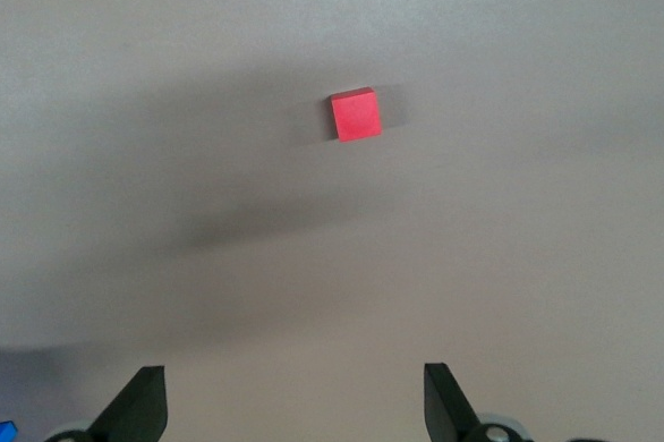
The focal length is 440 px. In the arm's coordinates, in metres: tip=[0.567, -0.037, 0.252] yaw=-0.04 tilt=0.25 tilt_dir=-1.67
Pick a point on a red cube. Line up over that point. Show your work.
Red cube: pixel (356, 110)
Where the gripper would land: (313, 174)
Error right in the picture ≈ 0.037 m
Error up in the picture ≈ 0.063 m
Picture right, in the arm's axes = (cos(yaw), sin(yaw)) = (cos(-0.04), sin(-0.04)) = (0.999, -0.040)
Picture up, in the arm's axes = (-sin(yaw), cos(yaw)) = (0.040, 0.999)
Move = error right × picture right + error up × picture up = 0.037 × (0.999, -0.040) + 0.063 × (0.040, 0.999) = (0.039, 0.061) m
Target = tip + move = (0.567, -0.037) + (0.039, 0.061) = (0.606, 0.024) m
Length of the move = √(0.039² + 0.061²) = 0.072 m
Lined up to begin with (within 0.02 m)? 0.072 ≥ 0.02, so no
